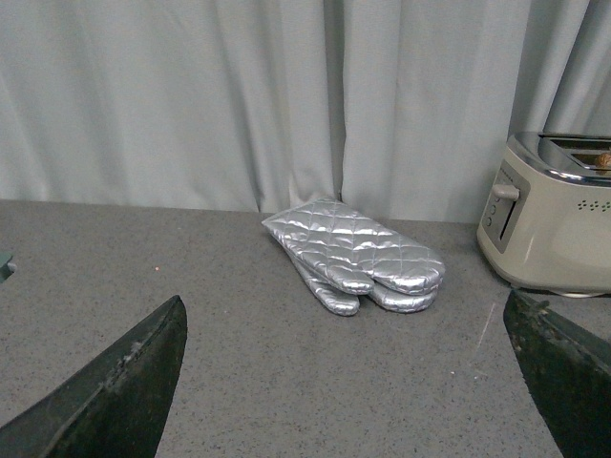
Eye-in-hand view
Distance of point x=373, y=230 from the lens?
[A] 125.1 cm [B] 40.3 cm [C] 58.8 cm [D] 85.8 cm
C
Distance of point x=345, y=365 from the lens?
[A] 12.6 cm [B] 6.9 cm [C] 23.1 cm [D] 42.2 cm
D
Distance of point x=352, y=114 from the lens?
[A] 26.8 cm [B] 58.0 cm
B
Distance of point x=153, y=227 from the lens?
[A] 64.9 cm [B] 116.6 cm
A
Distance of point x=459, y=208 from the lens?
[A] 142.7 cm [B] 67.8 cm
B
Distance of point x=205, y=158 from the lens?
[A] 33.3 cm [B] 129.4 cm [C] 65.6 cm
C
